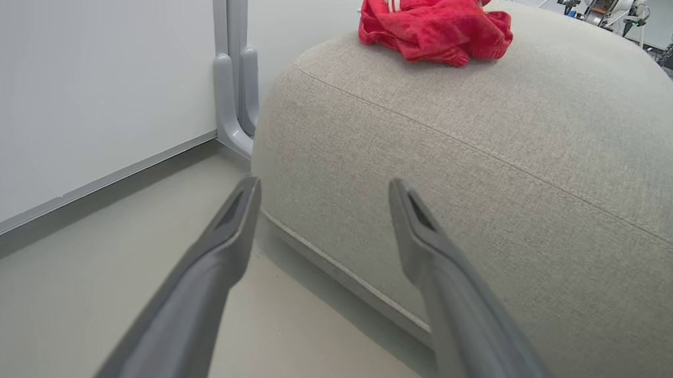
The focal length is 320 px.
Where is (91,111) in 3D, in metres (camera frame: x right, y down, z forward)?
(-0.382, -0.123, 0.463)

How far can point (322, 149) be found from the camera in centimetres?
37.3

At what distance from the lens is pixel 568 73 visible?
16.16 inches

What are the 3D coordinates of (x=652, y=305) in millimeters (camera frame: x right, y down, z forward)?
(259, 95, 258)

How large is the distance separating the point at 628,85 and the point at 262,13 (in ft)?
2.051

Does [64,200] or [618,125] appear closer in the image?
[618,125]

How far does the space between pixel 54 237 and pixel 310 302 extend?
1.509 feet

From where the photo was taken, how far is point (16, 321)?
0.394m

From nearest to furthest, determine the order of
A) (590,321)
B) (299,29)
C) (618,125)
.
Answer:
(590,321)
(618,125)
(299,29)

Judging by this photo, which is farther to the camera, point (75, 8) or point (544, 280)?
point (75, 8)

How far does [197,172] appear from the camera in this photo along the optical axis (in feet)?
2.314

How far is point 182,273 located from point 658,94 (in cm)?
59.7

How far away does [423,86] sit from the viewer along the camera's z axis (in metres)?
0.352

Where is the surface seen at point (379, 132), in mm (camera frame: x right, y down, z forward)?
(46, -61, 342)

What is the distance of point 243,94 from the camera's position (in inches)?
27.58

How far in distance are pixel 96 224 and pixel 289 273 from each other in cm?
37.0

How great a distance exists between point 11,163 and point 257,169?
0.352 meters

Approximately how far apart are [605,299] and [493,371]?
29.2cm

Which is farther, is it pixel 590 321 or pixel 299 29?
pixel 299 29

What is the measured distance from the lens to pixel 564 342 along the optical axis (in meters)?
0.299

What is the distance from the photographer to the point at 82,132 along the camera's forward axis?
0.467 m

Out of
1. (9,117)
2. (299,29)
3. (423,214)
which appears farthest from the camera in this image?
(299,29)

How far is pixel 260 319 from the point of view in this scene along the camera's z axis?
1.586 ft
